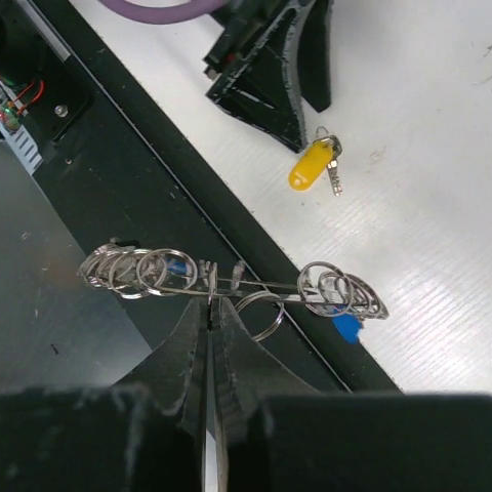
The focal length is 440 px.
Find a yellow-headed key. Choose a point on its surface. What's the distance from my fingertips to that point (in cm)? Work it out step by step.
Where the fingertips would meet: pixel (211, 302), depth ≈ 14.9 cm
Yellow-headed key: pixel (318, 156), depth ≈ 38.8 cm
Forward = object depth - fingertip depth = 38.8 - 14.9 = 23.9 cm
Right of the fingertips ≈ 9.2 cm
Down from the fingertips ≈ -10.0 cm
Total distance = √(forward² + right² + down²) = √(23.9² + 9.2² + (-10.0)²) = 27.5 cm
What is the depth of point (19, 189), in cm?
51.5
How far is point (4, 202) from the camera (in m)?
0.52
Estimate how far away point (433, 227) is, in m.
0.36
